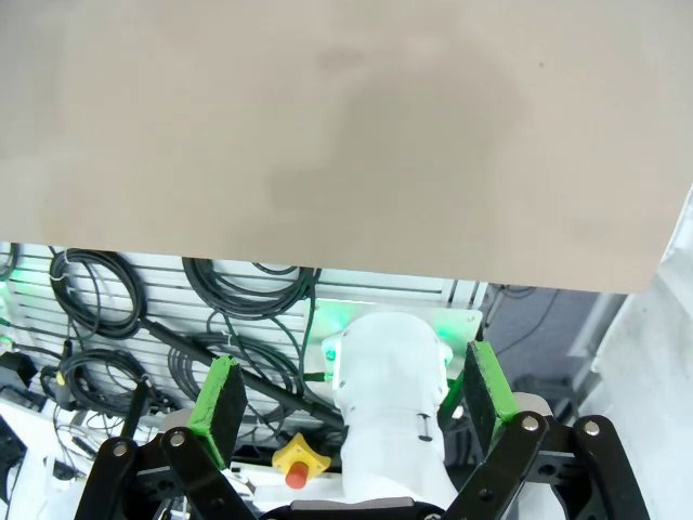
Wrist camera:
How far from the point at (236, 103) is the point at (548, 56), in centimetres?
approximately 22 centimetres
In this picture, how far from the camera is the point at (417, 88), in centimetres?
approximately 24 centimetres
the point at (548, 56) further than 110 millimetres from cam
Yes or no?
yes
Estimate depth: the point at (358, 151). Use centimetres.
approximately 26 centimetres
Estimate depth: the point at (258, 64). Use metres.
approximately 0.23 metres
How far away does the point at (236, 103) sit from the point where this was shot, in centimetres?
approximately 25 centimetres
